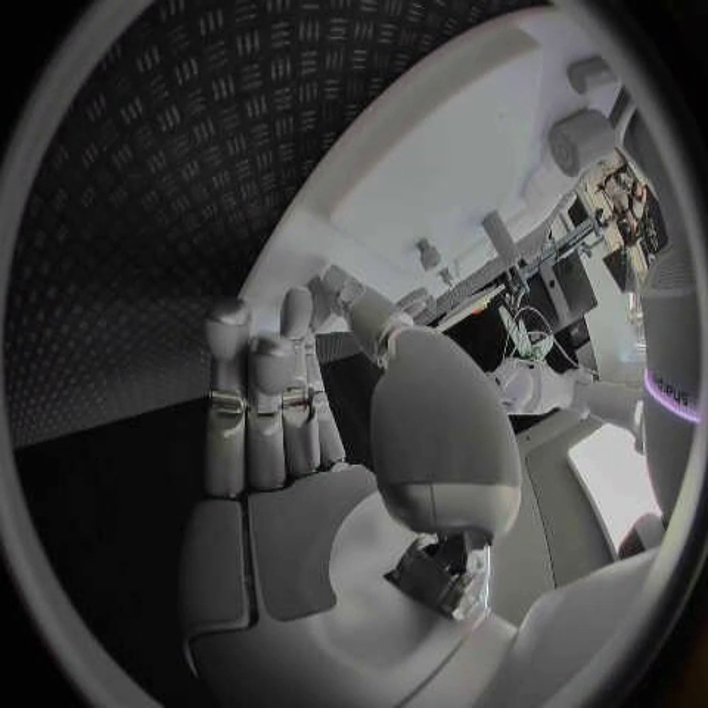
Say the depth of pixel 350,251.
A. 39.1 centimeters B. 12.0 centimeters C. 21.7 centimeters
B
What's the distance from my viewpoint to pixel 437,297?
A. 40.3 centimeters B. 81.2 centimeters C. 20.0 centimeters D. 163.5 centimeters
A
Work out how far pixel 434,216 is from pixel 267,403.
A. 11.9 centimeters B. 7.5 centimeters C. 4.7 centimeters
A
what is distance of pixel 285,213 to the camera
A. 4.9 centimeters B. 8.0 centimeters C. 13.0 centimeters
B
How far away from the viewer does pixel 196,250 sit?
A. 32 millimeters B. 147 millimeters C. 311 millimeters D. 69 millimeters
D
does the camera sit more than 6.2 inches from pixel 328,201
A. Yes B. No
B
